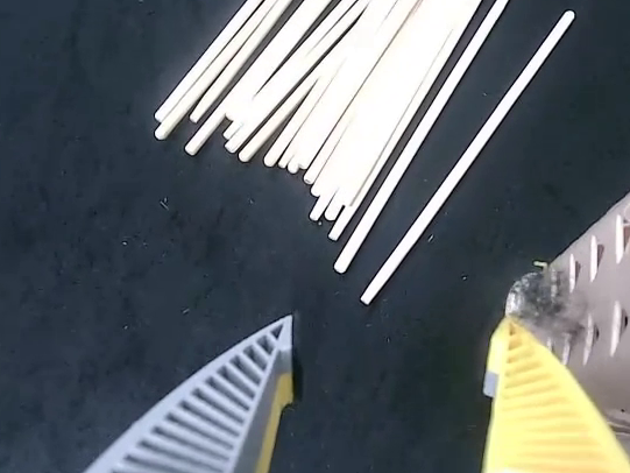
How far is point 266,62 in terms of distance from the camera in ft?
0.902

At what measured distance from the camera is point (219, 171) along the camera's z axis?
259 millimetres

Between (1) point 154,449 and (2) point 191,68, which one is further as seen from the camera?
(2) point 191,68

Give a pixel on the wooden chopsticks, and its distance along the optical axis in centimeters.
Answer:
[348,103], 26.7 centimeters

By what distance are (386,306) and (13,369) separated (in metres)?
0.166

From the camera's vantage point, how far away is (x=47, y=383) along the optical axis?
0.231 meters

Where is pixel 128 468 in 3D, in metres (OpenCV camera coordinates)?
(-0.030, 0.038, 0.086)

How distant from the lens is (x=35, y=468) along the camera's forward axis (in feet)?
0.724

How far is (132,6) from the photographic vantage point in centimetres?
28.8

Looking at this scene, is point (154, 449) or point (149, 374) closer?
point (154, 449)

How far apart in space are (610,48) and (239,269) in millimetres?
225

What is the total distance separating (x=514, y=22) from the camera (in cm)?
28.3

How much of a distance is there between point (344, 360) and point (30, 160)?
179 mm

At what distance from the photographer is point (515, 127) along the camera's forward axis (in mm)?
265

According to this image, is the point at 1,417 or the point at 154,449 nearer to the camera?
the point at 154,449

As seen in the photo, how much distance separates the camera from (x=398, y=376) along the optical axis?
0.756 feet

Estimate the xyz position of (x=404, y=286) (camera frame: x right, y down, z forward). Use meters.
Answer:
(0.041, 0.023, 0.242)

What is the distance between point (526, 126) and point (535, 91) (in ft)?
0.068
